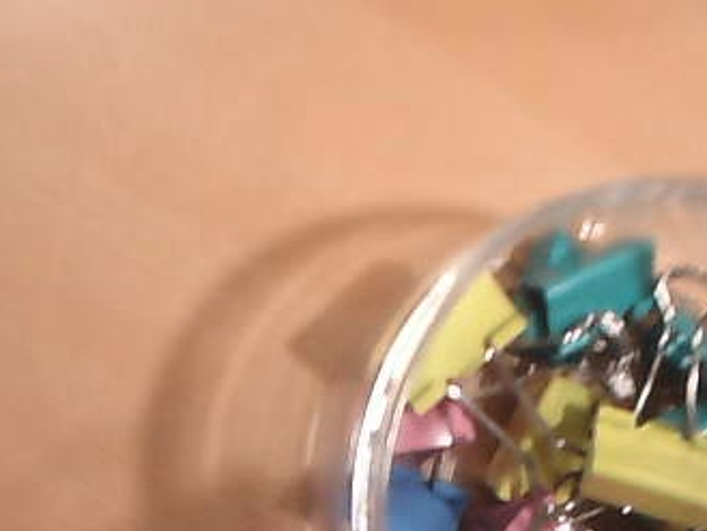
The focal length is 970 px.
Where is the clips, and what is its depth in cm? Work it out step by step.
Position in the image: (652, 465)
Endpoints: (649, 518), (674, 431)
Span in pixels = √((674 − 649)² + (518 − 431)²) = 91 px
Real span ≈ 1.6 cm
Depth = focal length × real span ÷ span in pixels = 970 × 1.6 ÷ 91 = 17.1 cm
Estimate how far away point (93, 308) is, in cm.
18.1
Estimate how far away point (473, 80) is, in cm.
21.2
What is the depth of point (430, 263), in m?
0.201
